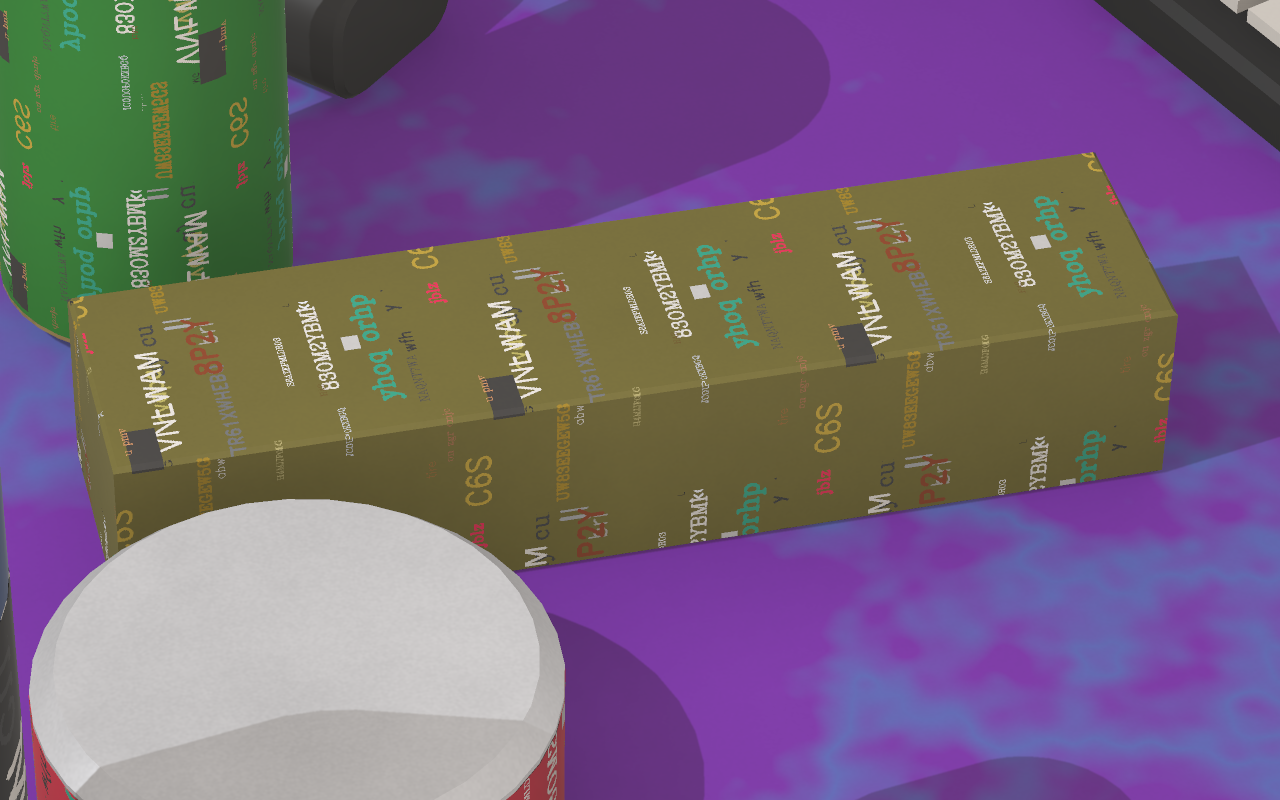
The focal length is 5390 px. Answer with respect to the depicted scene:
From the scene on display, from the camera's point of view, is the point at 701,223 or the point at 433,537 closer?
the point at 433,537

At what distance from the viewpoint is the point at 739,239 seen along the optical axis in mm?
934

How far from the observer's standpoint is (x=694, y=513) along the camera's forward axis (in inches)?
36.33

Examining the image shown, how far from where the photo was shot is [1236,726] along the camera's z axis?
2.938ft

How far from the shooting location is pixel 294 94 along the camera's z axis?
1024 millimetres

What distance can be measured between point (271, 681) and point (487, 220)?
168 mm

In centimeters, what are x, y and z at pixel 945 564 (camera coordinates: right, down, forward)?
(5.2, 2.8, 92.5)

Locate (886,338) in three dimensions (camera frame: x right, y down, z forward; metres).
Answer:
(0.042, -0.010, 0.914)

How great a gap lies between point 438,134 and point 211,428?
13.8cm

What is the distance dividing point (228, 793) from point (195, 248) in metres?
0.146

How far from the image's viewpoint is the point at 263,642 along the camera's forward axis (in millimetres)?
856

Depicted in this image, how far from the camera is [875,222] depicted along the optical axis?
36.92 inches

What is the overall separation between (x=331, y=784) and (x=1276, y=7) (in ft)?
0.939

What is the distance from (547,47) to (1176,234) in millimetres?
129

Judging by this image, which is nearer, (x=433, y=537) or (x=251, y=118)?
(x=433, y=537)

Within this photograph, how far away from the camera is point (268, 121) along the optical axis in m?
0.943

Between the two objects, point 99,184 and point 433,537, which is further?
point 99,184

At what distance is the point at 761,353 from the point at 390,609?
87 millimetres

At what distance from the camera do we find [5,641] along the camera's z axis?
2.448ft

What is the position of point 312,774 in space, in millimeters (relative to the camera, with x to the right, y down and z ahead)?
(-51, 58, 834)

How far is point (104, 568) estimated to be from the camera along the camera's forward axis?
869mm
